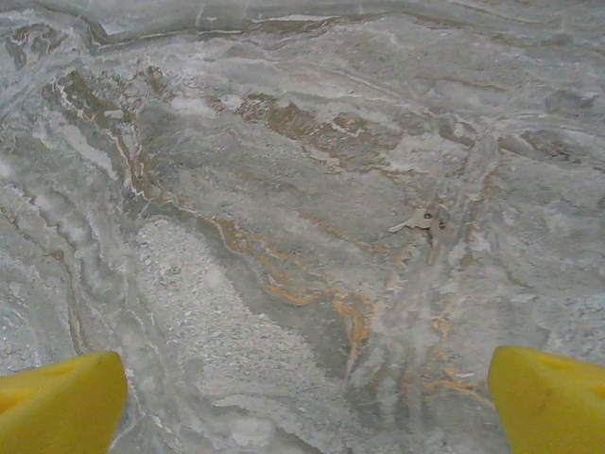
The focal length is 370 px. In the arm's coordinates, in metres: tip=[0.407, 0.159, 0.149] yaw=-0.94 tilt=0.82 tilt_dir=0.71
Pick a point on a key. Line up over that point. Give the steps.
Key: at (423, 222)
Where the gripper would land: (328, 368)
Gap right in the image ≈ 0.065 m
Gap up in the image ≈ 0.087 m
Image right, in the arm's axes = (cos(yaw), sin(yaw)) = (cos(-0.94), sin(-0.94)) = (0.590, -0.808)
Image up, in the arm's axes = (-sin(yaw), cos(yaw)) = (0.808, 0.590)
Move = gap right * image right + gap up * image up = 0.065 * (0.590, -0.808) + 0.087 * (0.808, 0.590) = (0.109, -0.001) m
Goal = tip + move = (0.407, 0.159) + (0.109, -0.001) = (0.516, 0.158) m
Length of the move = sqrt(0.109^2 + (-0.001)^2) = 0.109 m
Lined up already (within 0.02 m)? 0.109 >= 0.02, so no
